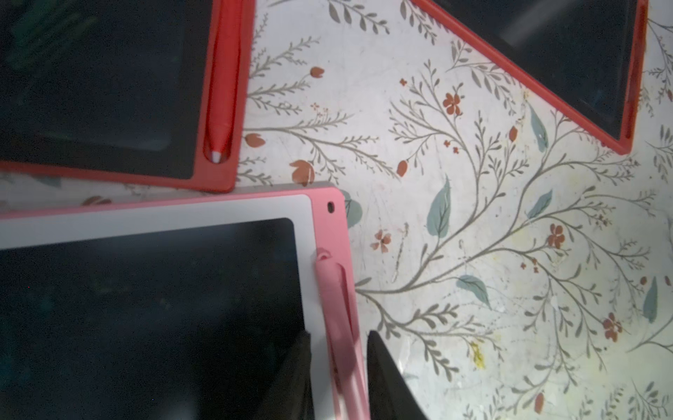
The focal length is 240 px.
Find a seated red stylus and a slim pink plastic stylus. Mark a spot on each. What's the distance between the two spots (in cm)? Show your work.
Seated red stylus: at (221, 79), depth ~ 9.7 cm
Slim pink plastic stylus: at (335, 291), depth ~ 10.1 cm
Gap across the image ~ 9.5 cm
Depth gap = 10.1 - 9.7 = 0.4 cm
Straight-line distance = sqrt(gap across the image**2 + depth gap**2) = sqrt(9.5**2 + 0.4**2) = 9.5 cm
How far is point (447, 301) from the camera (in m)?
0.12
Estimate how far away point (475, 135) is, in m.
0.14
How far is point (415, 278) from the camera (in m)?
0.12
